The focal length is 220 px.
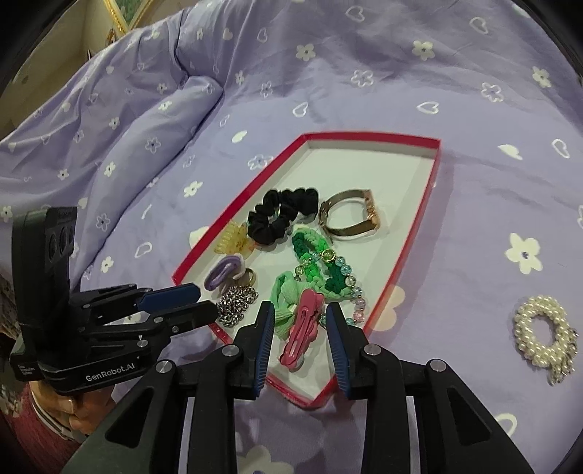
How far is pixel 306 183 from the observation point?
276 millimetres

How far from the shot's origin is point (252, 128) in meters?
0.419

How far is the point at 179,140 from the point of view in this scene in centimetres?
52.1

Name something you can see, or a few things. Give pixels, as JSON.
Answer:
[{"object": "pearl scrunchie", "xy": [545, 334]}]

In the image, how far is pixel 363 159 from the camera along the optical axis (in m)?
0.265

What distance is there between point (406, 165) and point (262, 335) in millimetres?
243

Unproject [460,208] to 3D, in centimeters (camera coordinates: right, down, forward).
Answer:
(15.6, -4.0, 16.9)

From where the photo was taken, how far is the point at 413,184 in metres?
0.209

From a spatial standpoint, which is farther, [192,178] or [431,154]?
[192,178]

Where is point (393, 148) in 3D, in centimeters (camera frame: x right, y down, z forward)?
(12.4, -13.0, 24.5)

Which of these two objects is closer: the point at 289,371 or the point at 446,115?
the point at 289,371

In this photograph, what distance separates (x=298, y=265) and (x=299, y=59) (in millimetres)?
438

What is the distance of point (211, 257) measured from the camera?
25.9 cm

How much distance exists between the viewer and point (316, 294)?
0.512 ft

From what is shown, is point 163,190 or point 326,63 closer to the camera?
point 326,63

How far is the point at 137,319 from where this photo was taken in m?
0.217

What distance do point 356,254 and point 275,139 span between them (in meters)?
0.280

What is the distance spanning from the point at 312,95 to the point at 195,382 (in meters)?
0.458
